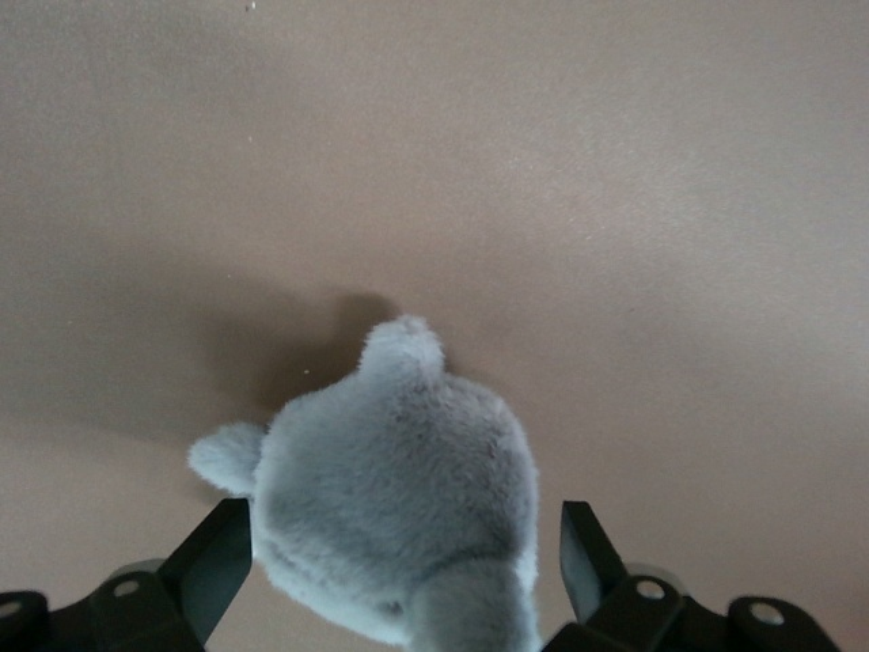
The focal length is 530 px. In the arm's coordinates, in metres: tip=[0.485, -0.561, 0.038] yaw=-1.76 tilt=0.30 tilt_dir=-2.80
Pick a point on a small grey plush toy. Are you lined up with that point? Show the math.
Small grey plush toy: pixel (390, 481)
Going straight down, the gripper lands at: (405, 530)
Error right in the image ≈ -0.004 m
Error up in the image ≈ 0.027 m
Image right, in the arm's axes = (cos(yaw), sin(yaw)) = (cos(-1.76), sin(-1.76)) = (-0.188, -0.982)
Image up, in the arm's axes = (-sin(yaw), cos(yaw)) = (0.982, -0.188)
Move = error right × image right + error up × image up = -0.004 × (-0.188, -0.982) + 0.027 × (0.982, -0.188) = (0.027, -0.001) m
Goal = tip + move = (0.485, -0.561) + (0.027, -0.001) = (0.512, -0.562) m
Distance to move = √(0.027² + (-0.001)²) = 0.027 m
Lined up (within 0.02 m)? 0.027 ≥ 0.02, so no
